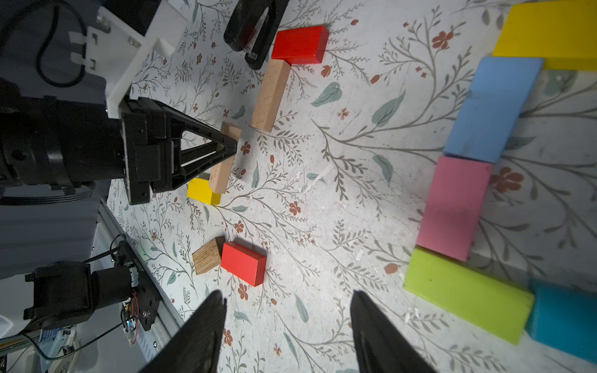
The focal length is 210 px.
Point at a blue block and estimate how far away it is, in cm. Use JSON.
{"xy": [490, 109], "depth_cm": 13.2}
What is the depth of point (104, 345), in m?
0.487
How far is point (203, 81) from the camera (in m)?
0.341
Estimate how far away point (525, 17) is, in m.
0.127
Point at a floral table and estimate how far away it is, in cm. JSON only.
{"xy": [322, 199], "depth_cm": 20.9}
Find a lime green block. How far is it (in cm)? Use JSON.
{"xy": [465, 297], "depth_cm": 13.3}
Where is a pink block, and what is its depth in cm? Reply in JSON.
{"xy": [456, 207], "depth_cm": 13.8}
